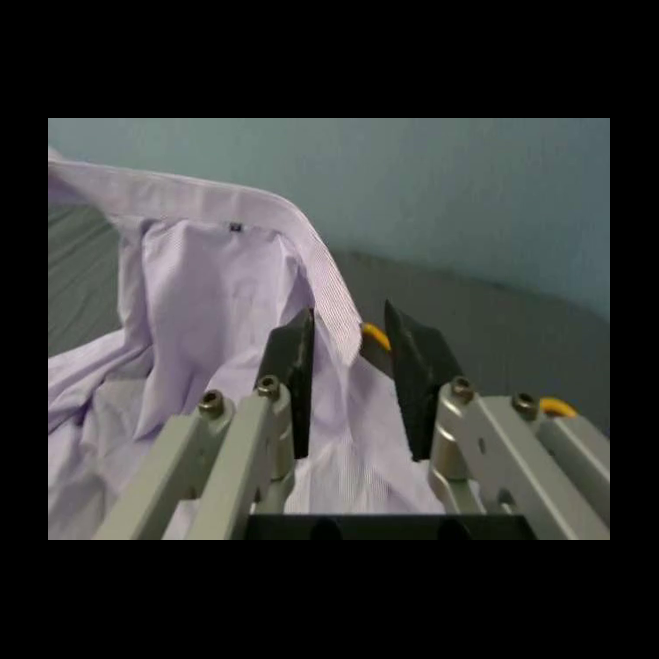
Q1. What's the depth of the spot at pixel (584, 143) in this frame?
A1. 36.1 cm from the camera.

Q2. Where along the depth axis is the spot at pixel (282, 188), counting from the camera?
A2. The spot at pixel (282, 188) sits about 60.2 cm away.

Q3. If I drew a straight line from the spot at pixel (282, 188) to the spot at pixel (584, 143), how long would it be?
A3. I get 49.1 cm.

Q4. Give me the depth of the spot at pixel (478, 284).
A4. That's 50.7 cm.

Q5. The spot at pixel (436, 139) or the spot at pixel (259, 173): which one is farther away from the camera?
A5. The spot at pixel (259, 173).

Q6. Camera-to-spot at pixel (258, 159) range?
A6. It's 58.9 cm away.

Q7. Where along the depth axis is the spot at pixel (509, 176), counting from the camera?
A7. The depth is 41.4 cm.

